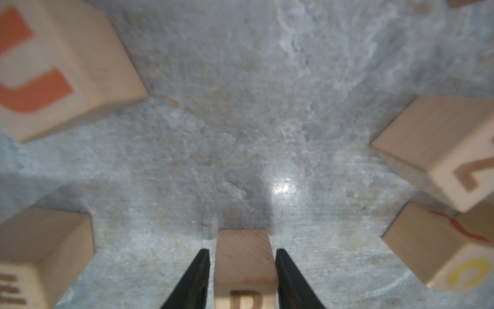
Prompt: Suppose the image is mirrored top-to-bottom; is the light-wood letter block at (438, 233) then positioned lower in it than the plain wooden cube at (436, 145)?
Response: no

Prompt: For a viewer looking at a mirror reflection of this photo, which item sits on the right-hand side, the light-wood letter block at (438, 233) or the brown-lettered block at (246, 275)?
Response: the brown-lettered block

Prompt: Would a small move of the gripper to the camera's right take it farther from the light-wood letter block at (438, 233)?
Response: no

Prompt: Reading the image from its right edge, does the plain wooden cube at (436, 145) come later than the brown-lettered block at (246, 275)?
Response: no

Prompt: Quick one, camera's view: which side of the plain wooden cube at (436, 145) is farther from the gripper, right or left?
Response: right

